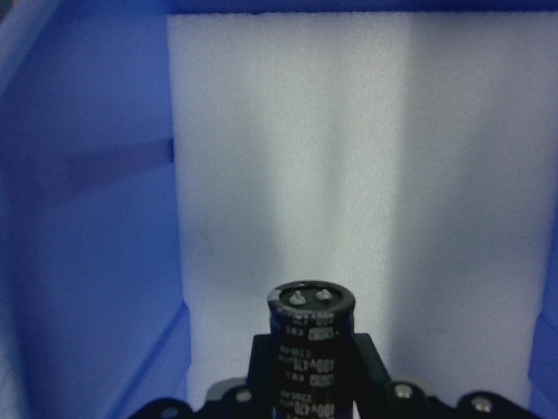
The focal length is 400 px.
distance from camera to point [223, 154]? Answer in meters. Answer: 0.205 m
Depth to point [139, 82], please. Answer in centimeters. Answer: 16.6 cm
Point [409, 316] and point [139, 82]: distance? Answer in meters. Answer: 0.178 m
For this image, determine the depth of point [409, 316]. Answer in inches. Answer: 8.6 in
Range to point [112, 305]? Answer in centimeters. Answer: 15.1 cm
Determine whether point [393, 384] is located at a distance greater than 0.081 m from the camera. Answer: yes
